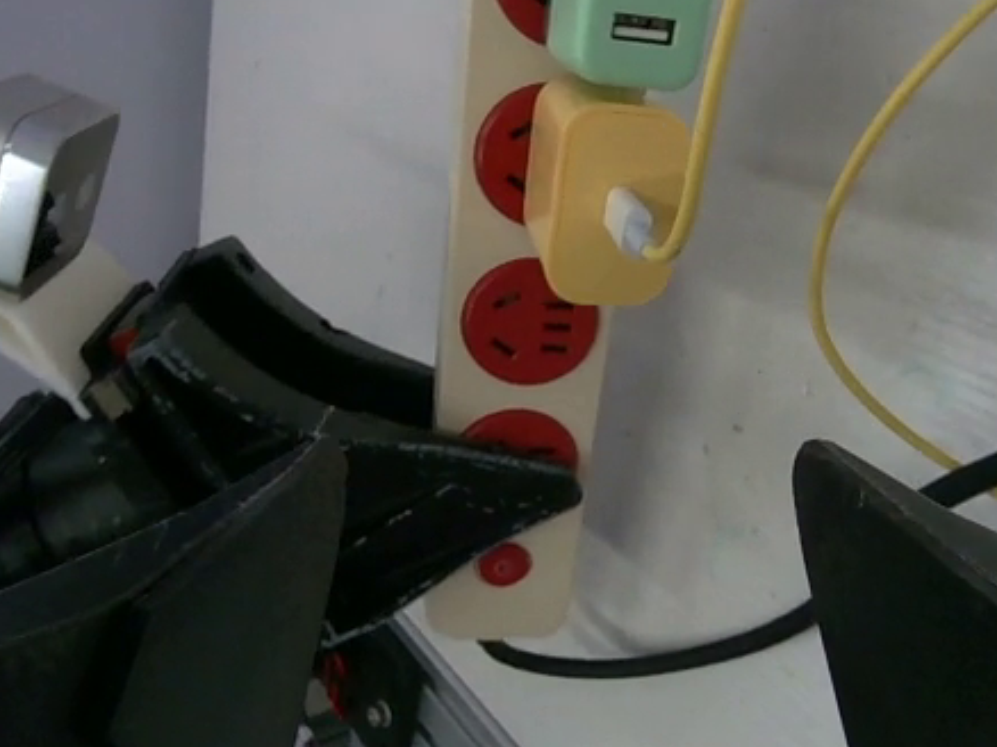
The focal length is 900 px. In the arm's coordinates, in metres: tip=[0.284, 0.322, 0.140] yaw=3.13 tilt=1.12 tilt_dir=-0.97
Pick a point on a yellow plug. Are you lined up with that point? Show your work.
Yellow plug: at (599, 142)
Where the gripper would land if it went straight down: (943, 411)
Offset right in the image ≈ -0.020 m
Offset up in the image ≈ 0.059 m
Image right, in the arm's axes = (cos(yaw), sin(yaw)) = (cos(3.13), sin(3.13)) = (-1.000, 0.012)
Image up, in the arm's axes = (-sin(yaw), cos(yaw)) = (-0.012, -1.000)
Move = offset right × image right + offset up × image up = -0.020 × (-1.000, 0.012) + 0.059 × (-0.012, -1.000) = (0.019, -0.059) m
Goal = tip + move = (0.284, 0.322) + (0.019, -0.059) = (0.303, 0.263) m
Distance to move = √(0.019² + (-0.059)²) = 0.062 m
Lined up (within 0.02 m)? 0.062 ≥ 0.02, so no
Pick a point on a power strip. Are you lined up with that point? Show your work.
Power strip: at (520, 354)
Where the gripper would land if it went straight down: (943, 411)
Offset right in the image ≈ -0.080 m
Offset up in the image ≈ 0.014 m
Image right, in the arm's axes = (cos(yaw), sin(yaw)) = (cos(3.13), sin(3.13)) = (-1.000, 0.012)
Image up, in the arm's axes = (-sin(yaw), cos(yaw)) = (-0.012, -1.000)
Move = offset right × image right + offset up × image up = -0.080 × (-1.000, 0.012) + 0.014 × (-0.012, -1.000) = (0.080, -0.015) m
Goal = tip + move = (0.284, 0.322) + (0.080, -0.015) = (0.364, 0.307) m
Distance to move = √(0.080² + (-0.015)²) = 0.081 m
Lined up (within 0.02 m)? 0.081 ≥ 0.02, so no
